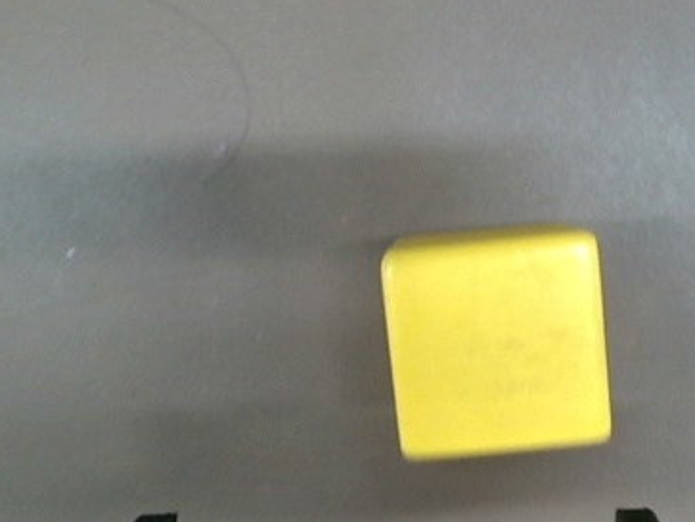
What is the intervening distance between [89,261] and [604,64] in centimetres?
15.9

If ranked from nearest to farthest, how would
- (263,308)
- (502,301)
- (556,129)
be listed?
(502,301) → (556,129) → (263,308)

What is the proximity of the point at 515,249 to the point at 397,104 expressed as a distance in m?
0.068

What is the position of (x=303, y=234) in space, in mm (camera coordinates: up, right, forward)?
(8, -12, 216)

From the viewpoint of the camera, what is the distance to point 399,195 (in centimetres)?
21.0

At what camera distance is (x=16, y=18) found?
0.748ft

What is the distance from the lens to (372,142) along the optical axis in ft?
0.689

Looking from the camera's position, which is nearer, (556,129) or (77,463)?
(556,129)

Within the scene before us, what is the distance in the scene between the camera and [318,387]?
218 millimetres

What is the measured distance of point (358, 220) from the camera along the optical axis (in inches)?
8.36

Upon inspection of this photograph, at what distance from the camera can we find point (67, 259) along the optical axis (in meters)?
0.231

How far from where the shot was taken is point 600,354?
0.157 metres

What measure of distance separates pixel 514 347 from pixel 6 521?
6.79 inches

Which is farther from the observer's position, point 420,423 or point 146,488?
point 146,488

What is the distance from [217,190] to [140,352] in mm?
54

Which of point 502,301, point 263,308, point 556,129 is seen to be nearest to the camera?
point 502,301

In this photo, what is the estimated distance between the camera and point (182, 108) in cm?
22.0

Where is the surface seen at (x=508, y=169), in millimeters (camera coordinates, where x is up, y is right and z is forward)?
(26, 45, 203)

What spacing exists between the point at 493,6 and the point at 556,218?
2.41 inches

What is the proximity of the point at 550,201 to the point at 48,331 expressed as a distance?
15.3cm

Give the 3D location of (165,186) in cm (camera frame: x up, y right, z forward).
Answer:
(2.2, -5.2, 22.3)

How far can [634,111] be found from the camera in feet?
0.639
